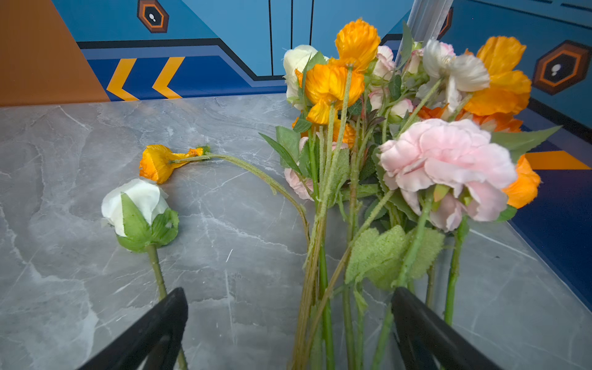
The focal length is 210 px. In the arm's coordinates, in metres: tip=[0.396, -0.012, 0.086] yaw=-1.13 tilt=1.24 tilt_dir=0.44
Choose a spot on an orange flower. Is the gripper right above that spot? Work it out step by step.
Orange flower: at (506, 95)
Going straight down, the gripper lands at: (286, 334)
Gap right in the picture ≈ 0.188 m
Gap up in the picture ≈ 0.139 m
Picture right, in the arm's axes = (cos(yaw), sin(yaw)) = (cos(-1.13), sin(-1.13)) = (0.427, -0.904)
Picture up, in the arm's axes = (-sin(yaw), cos(yaw)) = (0.904, 0.427)
Move = gap right · picture right + gap up · picture up = 0.188 · (0.427, -0.904) + 0.139 · (0.904, 0.427) = (0.206, -0.111) m
Goal = tip + move = (0.396, -0.012) + (0.206, -0.111) = (0.602, -0.123) m
Distance to move = √(0.206² + (-0.111)²) = 0.234 m
Lined up (within 0.02 m)? 0.234 ≥ 0.02, so no
